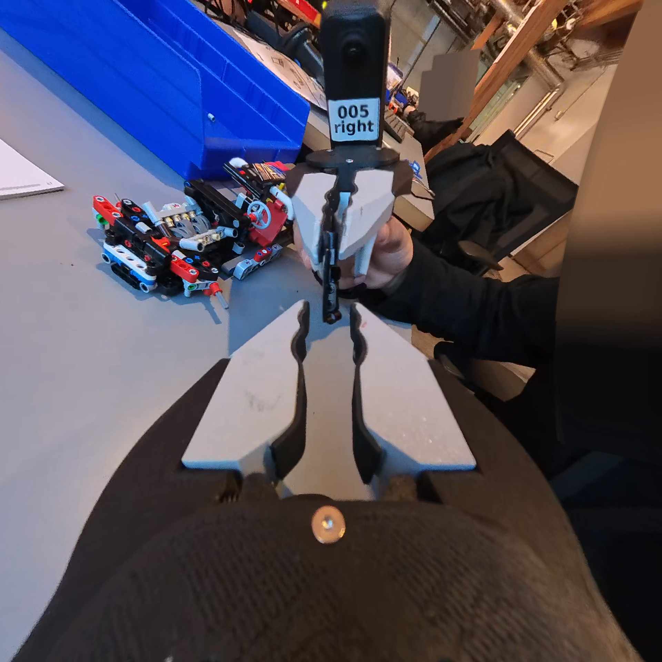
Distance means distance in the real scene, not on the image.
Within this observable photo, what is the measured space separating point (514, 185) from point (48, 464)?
1.325m

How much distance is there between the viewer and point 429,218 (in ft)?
1.728

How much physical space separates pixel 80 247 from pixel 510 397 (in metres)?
0.560

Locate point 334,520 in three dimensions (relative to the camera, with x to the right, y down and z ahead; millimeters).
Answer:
(1, 35, 52)

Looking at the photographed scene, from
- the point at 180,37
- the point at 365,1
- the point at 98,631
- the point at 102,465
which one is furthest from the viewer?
the point at 180,37

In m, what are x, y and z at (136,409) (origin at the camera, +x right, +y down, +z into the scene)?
(-0.109, 0.044, 0.155)

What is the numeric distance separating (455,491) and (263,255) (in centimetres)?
25.2

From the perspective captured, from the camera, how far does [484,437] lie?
0.069 m

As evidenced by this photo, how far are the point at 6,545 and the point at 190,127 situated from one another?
31.9 cm

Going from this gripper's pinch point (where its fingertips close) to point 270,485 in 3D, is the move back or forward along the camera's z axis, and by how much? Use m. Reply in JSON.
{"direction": "back", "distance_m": 0.094}

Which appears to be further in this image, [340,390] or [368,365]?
[340,390]

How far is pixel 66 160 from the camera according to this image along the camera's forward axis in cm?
23.5

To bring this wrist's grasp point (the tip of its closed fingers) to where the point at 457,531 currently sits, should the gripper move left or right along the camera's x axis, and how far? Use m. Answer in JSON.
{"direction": "right", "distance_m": 0.023}

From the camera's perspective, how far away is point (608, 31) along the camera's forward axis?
13.892ft

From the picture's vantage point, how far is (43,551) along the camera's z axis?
0.110m

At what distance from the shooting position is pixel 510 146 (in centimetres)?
112.3

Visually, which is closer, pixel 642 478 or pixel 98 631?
pixel 98 631

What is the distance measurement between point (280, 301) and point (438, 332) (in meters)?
0.236

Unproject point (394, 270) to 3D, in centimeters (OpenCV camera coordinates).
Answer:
(6.6, -6.2, 28.5)

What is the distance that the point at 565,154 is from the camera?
4.410m

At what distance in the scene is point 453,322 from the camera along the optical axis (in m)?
0.373

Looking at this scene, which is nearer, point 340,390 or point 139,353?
point 139,353

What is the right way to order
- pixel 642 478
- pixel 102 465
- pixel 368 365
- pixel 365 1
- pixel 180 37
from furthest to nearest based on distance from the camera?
1. pixel 180 37
2. pixel 642 478
3. pixel 365 1
4. pixel 102 465
5. pixel 368 365

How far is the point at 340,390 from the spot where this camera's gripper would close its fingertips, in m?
0.113

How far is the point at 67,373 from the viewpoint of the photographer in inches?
5.81

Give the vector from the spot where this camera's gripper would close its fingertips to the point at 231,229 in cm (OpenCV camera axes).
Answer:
(-8.2, -6.9, 7.9)

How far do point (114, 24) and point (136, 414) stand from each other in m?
0.333
